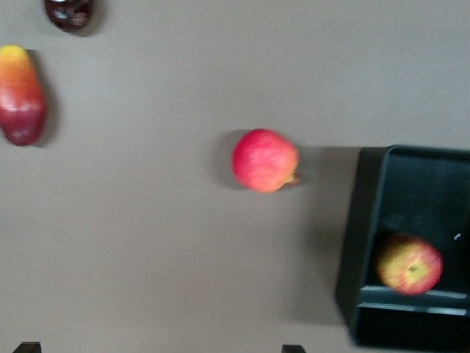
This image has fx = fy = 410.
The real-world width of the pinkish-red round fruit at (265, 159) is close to 8 centimetres.
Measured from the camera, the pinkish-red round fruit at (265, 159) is 47 centimetres away.
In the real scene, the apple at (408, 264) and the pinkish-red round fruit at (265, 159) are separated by 21 centimetres, point to point.
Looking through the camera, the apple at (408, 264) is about 48 centimetres away.
